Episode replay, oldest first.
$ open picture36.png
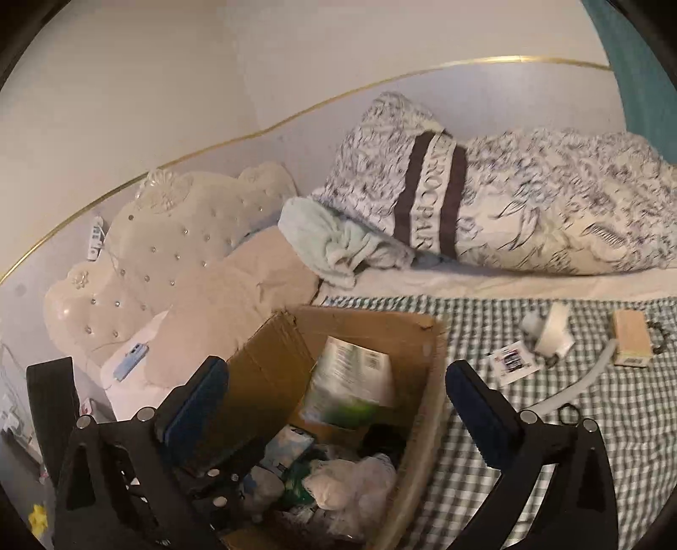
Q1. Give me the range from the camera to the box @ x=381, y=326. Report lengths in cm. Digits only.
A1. 29.0

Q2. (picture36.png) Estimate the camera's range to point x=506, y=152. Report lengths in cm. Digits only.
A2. 49.9

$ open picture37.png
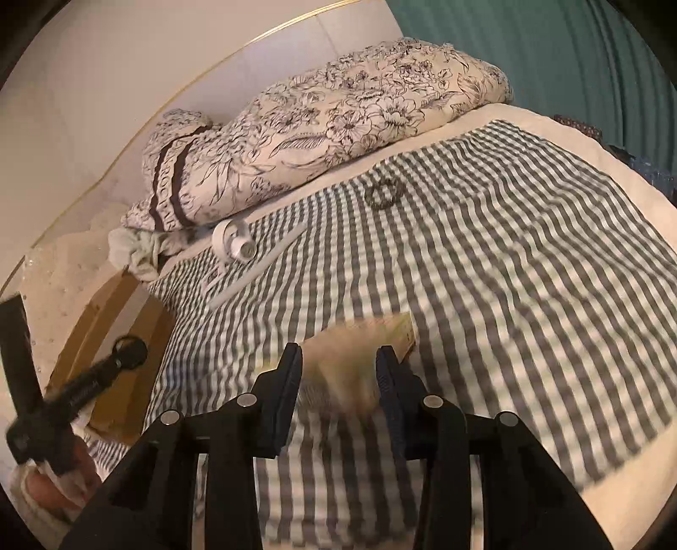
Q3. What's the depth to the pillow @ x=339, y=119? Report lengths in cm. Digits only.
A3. 49.6

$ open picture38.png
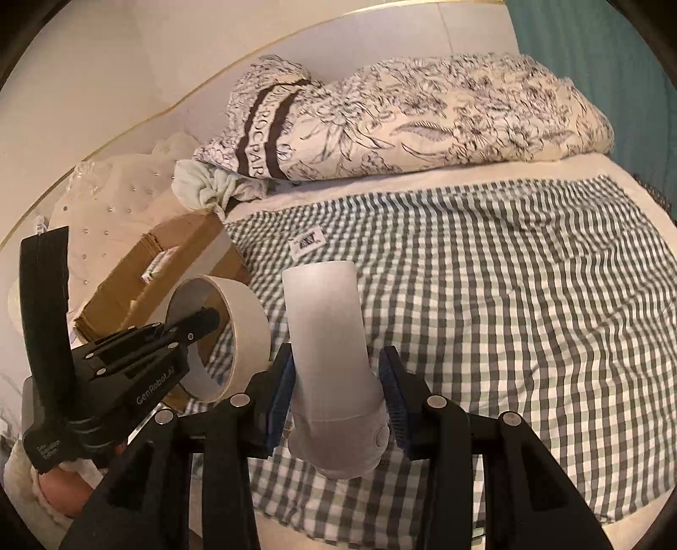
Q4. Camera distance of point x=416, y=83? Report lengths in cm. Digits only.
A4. 53.5

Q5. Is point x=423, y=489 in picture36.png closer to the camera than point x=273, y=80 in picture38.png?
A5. Yes.

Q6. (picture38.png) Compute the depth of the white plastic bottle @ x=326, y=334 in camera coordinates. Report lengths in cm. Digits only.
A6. 9.9

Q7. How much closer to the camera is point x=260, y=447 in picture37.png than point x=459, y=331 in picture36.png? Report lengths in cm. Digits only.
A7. 34.2

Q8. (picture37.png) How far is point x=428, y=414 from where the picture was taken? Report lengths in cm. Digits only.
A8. 6.8

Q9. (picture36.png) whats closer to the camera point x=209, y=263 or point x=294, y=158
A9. point x=209, y=263

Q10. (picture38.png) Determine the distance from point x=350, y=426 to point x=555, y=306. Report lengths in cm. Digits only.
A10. 26.4

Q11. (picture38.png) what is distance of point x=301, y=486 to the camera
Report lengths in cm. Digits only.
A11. 17.9

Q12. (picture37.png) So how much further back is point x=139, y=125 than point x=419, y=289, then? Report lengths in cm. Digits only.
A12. 74.0

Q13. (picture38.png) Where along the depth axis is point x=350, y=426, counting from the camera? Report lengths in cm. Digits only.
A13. 9.5

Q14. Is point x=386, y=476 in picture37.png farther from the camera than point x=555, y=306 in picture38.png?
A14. No.

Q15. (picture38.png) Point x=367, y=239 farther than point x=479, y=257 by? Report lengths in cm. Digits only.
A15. 10.4

